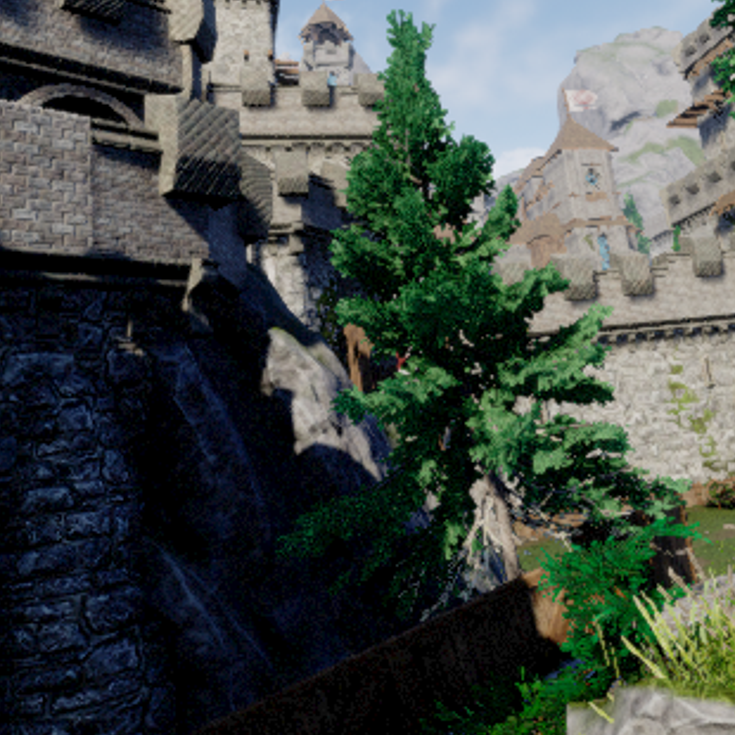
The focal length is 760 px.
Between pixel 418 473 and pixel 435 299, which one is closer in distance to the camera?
pixel 435 299

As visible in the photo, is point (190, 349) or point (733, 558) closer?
point (190, 349)

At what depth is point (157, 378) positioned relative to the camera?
14387mm

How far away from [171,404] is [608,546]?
30.3ft

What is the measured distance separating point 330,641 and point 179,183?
8.38m

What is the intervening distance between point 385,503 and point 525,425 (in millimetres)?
3319

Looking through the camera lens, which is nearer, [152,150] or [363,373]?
[152,150]

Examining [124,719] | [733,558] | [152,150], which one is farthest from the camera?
[733,558]

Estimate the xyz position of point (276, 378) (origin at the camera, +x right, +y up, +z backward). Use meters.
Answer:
(-1.74, -0.08, -15.84)

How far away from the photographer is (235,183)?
14819mm

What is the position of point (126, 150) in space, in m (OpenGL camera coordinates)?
(-4.34, 4.04, -14.03)

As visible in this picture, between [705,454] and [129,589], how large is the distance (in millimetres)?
28656

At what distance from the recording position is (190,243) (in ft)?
48.3

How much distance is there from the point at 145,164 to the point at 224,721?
9191 mm

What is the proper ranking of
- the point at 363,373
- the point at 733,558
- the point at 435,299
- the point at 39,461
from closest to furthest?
the point at 435,299, the point at 39,461, the point at 733,558, the point at 363,373

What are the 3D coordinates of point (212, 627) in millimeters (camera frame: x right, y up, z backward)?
(-2202, -3701, -12636)

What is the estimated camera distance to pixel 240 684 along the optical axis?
12.4 metres

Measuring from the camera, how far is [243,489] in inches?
546

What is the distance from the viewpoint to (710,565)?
74.9ft

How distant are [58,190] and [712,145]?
2689 inches

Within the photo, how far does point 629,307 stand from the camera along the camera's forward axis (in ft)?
111

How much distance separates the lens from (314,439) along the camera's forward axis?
1512 centimetres

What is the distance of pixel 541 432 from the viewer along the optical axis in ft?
35.4
